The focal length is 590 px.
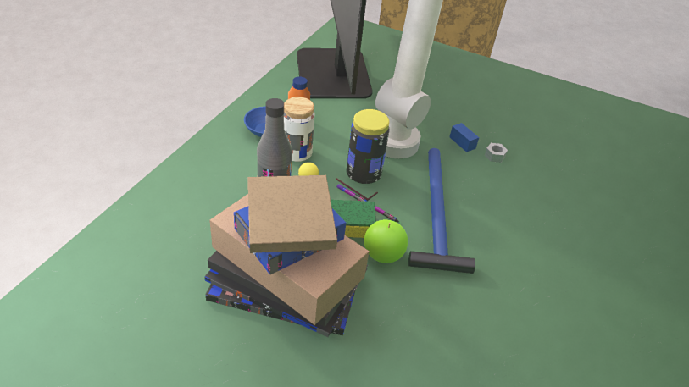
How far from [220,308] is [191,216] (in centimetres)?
21.3

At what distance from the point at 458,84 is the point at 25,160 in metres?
1.61

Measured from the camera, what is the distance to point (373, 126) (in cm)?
107.4

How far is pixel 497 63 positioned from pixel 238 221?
38.32 inches

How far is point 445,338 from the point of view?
917 mm

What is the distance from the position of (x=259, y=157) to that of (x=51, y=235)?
1226mm

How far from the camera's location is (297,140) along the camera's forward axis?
3.771 ft

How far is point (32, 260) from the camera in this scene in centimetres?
180.9

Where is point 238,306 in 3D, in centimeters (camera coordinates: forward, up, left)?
(91.8, -17.8, 16.6)

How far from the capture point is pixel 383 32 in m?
1.63

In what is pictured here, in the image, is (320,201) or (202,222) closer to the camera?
(320,201)

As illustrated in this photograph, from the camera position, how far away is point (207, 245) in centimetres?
101.1

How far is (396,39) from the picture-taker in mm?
1606

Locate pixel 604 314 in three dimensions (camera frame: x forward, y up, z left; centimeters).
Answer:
(97.9, -20.0, -42.8)

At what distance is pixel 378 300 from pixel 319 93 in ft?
1.92

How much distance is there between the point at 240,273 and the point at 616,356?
59.8 centimetres

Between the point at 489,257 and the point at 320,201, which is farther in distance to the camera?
the point at 489,257

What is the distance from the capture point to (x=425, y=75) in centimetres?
148.0

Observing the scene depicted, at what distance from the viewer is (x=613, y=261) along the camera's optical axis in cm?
106.9

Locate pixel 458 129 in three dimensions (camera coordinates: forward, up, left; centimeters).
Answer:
(127.2, 13.9, -24.5)
